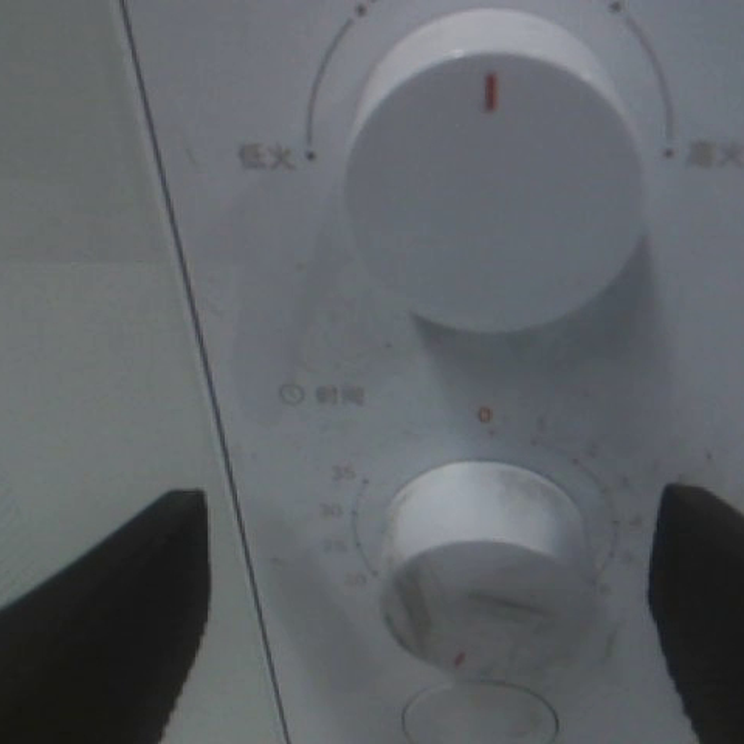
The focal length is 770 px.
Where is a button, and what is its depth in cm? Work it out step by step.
Position in the image: (481, 721)
Edge pixels: (403, 713), (554, 713)
Size in pixels = 554 - 403 = 151 px
True size ≈ 3.4 cm
Depth = focal length * true size / size in pixels = 770 * 3.4 / 151 = 17.3 cm
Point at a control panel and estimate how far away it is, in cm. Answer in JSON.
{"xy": [247, 310], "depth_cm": 12.3}
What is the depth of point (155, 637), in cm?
9.8
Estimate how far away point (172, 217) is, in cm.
11.5
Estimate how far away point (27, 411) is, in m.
0.139
